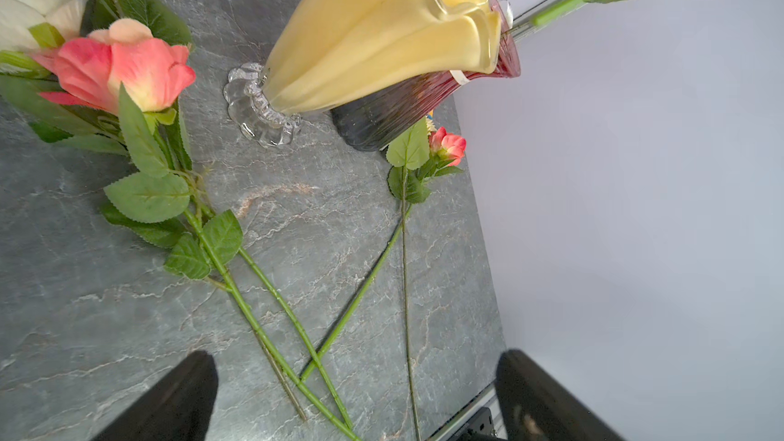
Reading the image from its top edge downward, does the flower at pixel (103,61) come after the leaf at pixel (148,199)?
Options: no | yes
no
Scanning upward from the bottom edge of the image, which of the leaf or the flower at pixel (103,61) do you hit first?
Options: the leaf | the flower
the leaf
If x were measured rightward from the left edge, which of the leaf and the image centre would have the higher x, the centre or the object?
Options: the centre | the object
the centre
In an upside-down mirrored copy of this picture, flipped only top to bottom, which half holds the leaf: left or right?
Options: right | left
left
